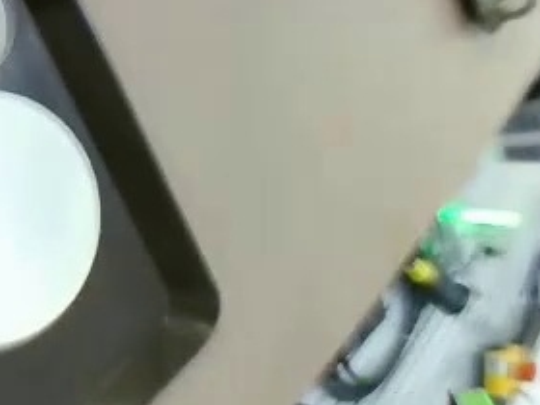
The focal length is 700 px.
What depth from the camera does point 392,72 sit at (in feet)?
2.141

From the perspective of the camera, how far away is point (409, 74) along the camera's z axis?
678 mm

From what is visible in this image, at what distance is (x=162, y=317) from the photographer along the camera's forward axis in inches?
17.13

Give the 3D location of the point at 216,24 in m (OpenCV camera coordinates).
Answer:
(-0.036, -0.123, 0.470)

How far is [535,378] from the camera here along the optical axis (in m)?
1.175

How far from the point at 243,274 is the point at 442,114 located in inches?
13.61

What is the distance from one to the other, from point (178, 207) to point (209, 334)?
0.086 m

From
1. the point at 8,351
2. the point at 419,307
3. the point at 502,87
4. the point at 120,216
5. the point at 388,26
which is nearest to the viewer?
the point at 8,351

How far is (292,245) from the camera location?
0.536 metres

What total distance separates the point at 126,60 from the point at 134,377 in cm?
19.2

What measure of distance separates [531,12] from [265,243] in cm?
67.4

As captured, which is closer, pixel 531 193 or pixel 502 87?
pixel 502 87

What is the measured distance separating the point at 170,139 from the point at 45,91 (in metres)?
0.098

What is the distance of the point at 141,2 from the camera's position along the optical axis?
0.420 metres

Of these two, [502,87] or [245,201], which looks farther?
[502,87]

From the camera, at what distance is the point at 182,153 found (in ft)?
1.470

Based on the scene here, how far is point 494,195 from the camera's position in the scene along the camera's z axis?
1.038 meters

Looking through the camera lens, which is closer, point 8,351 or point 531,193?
point 8,351

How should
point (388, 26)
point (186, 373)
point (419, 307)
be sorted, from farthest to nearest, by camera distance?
point (419, 307) > point (388, 26) > point (186, 373)

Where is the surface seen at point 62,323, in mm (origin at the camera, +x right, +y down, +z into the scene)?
(-115, 69, 377)

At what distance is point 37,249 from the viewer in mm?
309

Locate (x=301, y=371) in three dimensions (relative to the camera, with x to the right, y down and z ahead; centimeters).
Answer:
(2.6, 13.5, 54.7)

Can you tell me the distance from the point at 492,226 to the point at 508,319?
31.3 centimetres
